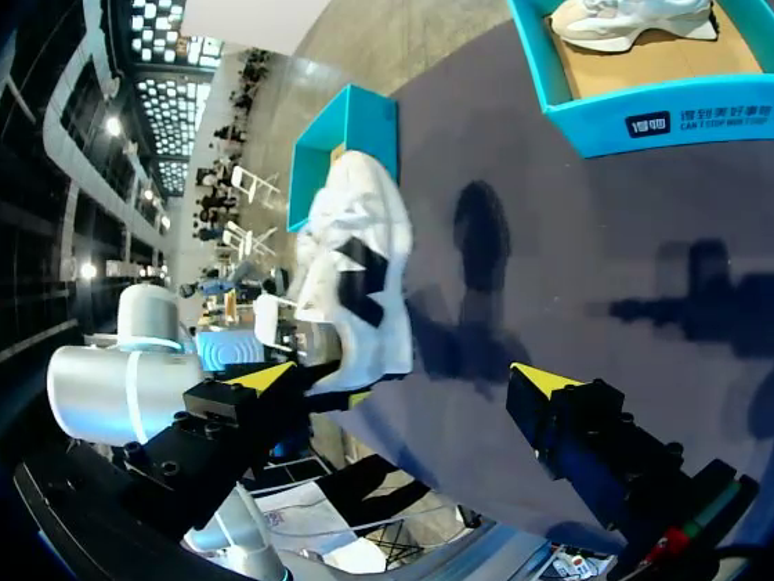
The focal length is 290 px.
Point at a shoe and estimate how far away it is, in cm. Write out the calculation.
Pixel: (355, 240)
Endpoints: (300, 273), (402, 273)
Apparent size = 402 - 300 = 102 px
Real size ≈ 11.3 cm
Distance from the camera = focal length × real size / apparent size = 290 × 11.3 / 102 = 32.1 cm
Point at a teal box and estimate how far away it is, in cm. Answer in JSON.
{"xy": [624, 129], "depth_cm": 23.1}
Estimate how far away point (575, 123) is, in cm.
24.7
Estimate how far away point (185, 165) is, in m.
5.858
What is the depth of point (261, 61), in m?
5.393
